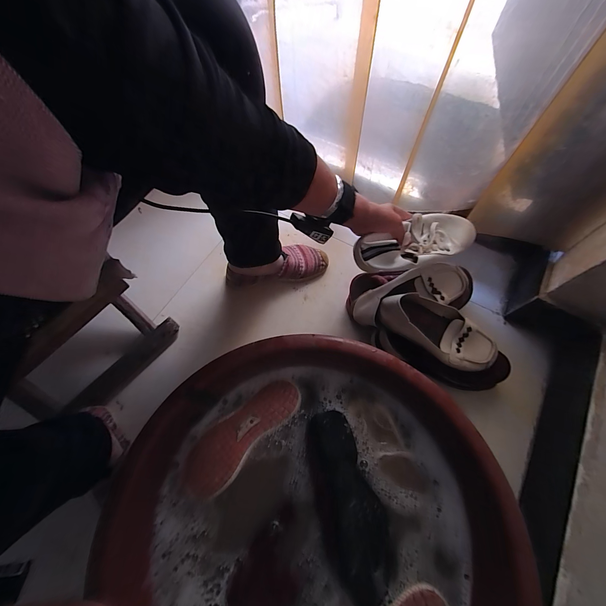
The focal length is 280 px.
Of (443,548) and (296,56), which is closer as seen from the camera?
(443,548)

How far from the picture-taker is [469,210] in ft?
1.929

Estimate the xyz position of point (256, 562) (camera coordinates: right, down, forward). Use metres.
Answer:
(-0.066, 0.369, 0.397)

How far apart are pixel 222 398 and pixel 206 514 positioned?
16.7cm

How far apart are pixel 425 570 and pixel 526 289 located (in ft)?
1.813

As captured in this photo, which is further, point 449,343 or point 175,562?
point 449,343

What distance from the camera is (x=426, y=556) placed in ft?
1.296

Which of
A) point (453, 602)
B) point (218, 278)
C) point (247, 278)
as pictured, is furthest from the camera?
point (218, 278)

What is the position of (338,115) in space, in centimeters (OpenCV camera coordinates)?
(7.1, -37.3, 55.5)

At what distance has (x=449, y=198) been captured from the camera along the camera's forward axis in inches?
21.95

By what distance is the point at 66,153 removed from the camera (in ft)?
0.417

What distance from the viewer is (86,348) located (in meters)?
0.595

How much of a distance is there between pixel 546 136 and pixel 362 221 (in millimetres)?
293

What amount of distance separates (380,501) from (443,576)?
11.5cm

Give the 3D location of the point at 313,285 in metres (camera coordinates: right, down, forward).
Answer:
(0.025, -0.042, 0.663)

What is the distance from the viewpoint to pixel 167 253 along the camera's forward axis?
0.679 metres

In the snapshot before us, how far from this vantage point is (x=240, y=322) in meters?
0.651

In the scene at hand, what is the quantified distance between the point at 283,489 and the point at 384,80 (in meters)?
0.961

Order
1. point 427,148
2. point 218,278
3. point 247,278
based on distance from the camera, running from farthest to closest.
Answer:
point 218,278 → point 247,278 → point 427,148

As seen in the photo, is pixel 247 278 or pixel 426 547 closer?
pixel 426 547

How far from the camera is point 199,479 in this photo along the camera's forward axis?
43.9 cm

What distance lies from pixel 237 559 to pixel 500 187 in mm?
751

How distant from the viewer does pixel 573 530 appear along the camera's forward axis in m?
0.389
